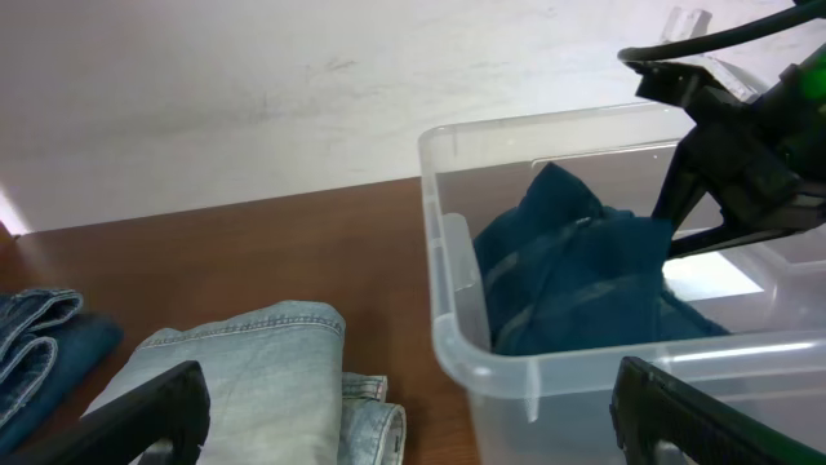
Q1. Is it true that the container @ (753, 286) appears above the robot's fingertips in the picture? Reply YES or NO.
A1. YES.

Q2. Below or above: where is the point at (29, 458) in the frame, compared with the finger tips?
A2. In the frame, the point at (29, 458) is below the finger tips.

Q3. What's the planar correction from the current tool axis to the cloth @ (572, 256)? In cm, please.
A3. The gripper should go 10.3 centimetres to the right and 6.1 centimetres down.

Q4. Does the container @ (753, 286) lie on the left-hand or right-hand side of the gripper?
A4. My answer: right.

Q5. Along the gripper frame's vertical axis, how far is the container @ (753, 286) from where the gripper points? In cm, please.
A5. Shift 11.6 centimetres down.

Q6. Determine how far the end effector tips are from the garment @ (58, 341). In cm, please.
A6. I estimate 35.3 centimetres.

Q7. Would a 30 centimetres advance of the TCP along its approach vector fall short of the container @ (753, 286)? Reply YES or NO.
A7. NO

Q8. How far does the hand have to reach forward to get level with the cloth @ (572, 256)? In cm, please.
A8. Close to 16.8 centimetres.

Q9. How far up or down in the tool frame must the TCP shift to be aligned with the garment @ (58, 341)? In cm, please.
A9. Go 14.1 centimetres down.

